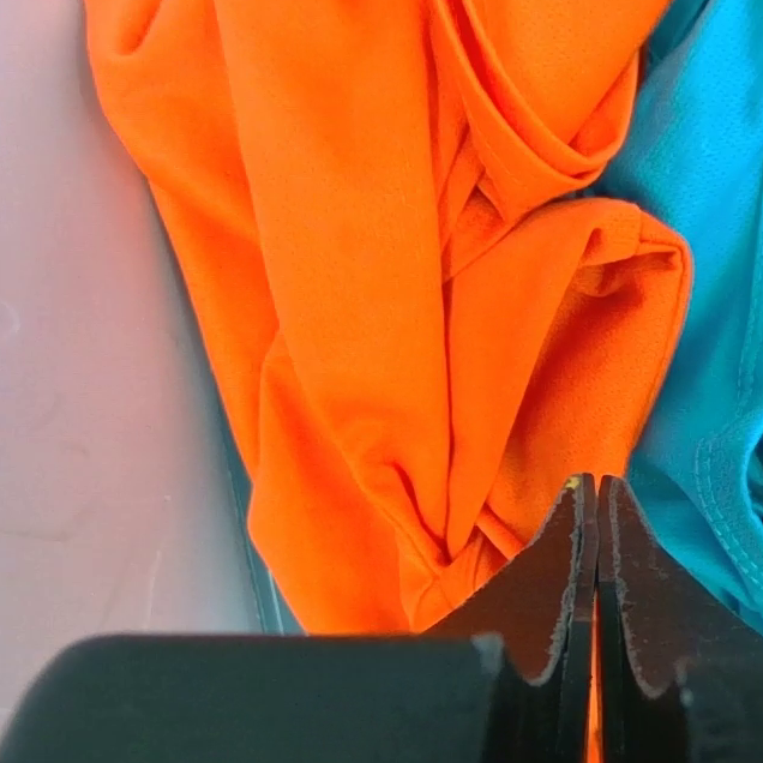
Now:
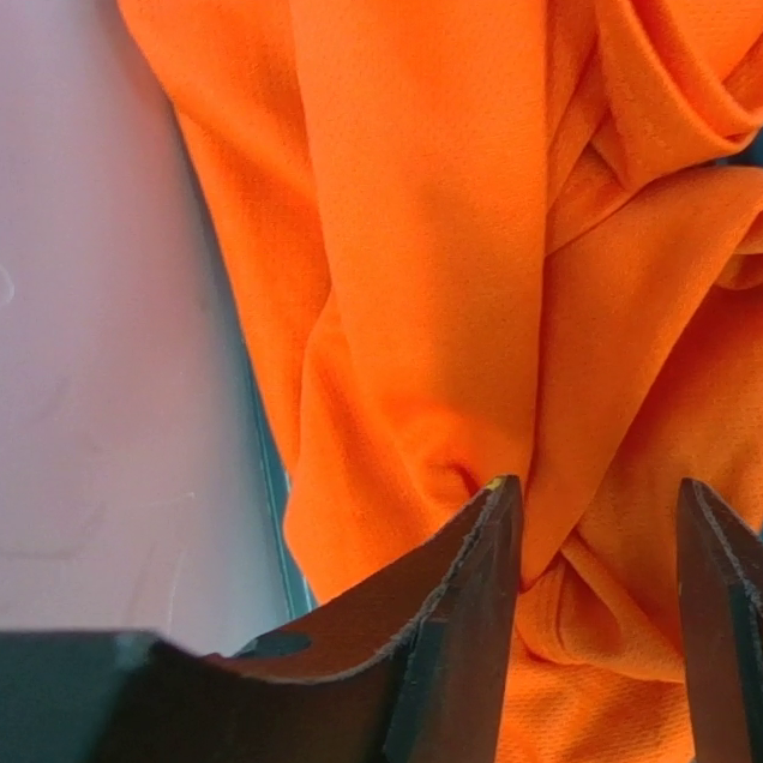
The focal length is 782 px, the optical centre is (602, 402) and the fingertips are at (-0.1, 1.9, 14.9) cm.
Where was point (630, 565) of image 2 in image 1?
[531, 531]
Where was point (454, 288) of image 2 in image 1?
[373, 311]
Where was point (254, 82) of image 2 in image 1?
[209, 156]
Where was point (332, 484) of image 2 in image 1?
[287, 483]
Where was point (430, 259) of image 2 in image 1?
[347, 282]
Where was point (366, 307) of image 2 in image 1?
[306, 333]
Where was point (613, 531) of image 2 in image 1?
[516, 504]
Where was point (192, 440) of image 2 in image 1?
[165, 447]
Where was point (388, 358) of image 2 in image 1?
[327, 373]
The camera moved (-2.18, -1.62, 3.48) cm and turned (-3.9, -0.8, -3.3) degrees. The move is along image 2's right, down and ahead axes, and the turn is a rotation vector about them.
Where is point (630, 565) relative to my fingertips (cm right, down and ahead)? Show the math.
In image 1: (531, 531)
Lens distortion: small
With the camera's turn undone = (531, 531) rotated by (3.9, 0.8, 3.3) degrees = (537, 473)
Parallax in x = 537 - 630 = -93 px
Pixels from centre = 537 - 602 = -65 px
Depth = (focal length * move right - pixels from centre * move ahead) / parallax = (782 * (-2.18) - (-65) * 3.48) / (-93) = (-1704.76 - (-226.2)) / (-93) = -1478.56 / (-93) = 15.9 cm
Right of the camera = (x - centre x) * depth / focal length = (630 - 602) * 15.9 / 782 = 0.6 cm
Down from the camera = (y - centre y) * depth / focal length = (565 - 402) * 15.9 / 782 = 3.3 cm
From the fingertips = (right, down, depth) - fingertips = (0.6, 3.3, 15.9) - (-0.1, 1.9, 14.9) = (0.7, 1.4, 1.0) cm
Between the fingers? maybe
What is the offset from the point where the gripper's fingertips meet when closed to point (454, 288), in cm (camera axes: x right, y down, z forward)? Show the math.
In image 1: (373, 311)
Lens distortion: small
With the camera's turn undone = (373, 311) rotated by (3.9, 0.8, 3.3) degrees = (390, 244)
Parallax in x = 390 - 454 = -64 px
Pixels from centre = 390 - 602 = -212 px
Depth = (focal length * move right - pixels from centre * move ahead) / parallax = (782 * (-2.18) - (-212) * 3.48) / (-64) = (-1704.76 - (-737.76)) / (-64) = -967 / (-64) = 15.1 cm
Right of the camera = (x - centre x) * depth / focal length = (454 - 602) * 15.1 / 782 = -2.9 cm
Down from the camera = (y - centre y) * depth / focal length = (288 - 402) * 15.1 / 782 = -2.2 cm
From the fingertips = (right, down, depth) - fingertips = (-2.9, -2.2, 15.1) - (-0.1, 1.9, 14.9) = (-2.8, -4.1, 0.2) cm
Between the fingers? no
